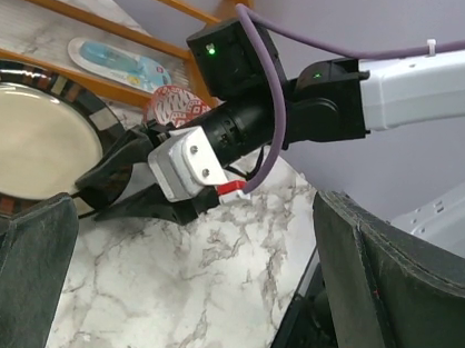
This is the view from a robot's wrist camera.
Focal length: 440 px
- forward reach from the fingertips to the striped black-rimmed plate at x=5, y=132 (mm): 217
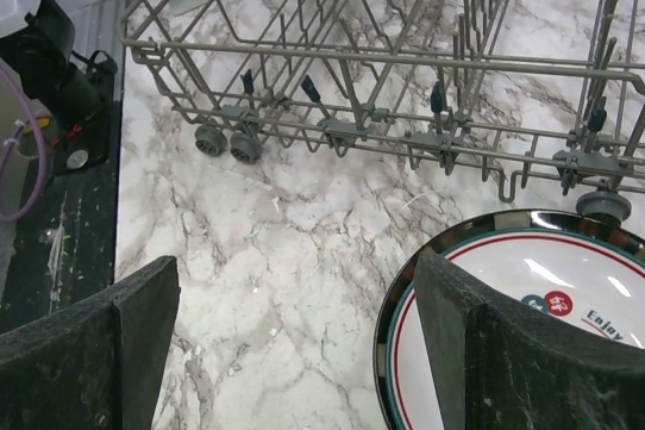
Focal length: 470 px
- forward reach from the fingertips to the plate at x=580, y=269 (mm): 89
